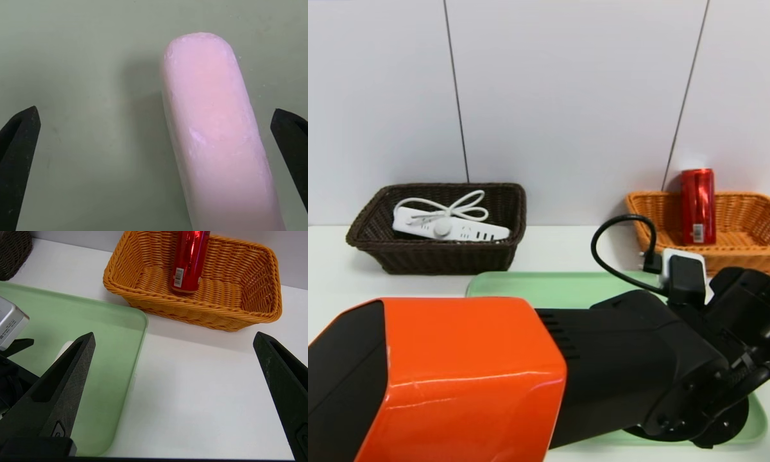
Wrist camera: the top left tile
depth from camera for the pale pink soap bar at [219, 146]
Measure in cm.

~11 centimetres.

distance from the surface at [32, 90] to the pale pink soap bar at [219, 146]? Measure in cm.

~11 centimetres.

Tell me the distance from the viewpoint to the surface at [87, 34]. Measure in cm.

~18 centimetres.

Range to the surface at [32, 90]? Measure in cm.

~17 centimetres.

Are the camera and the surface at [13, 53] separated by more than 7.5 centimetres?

Yes.

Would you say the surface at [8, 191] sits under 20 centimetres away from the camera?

Yes.

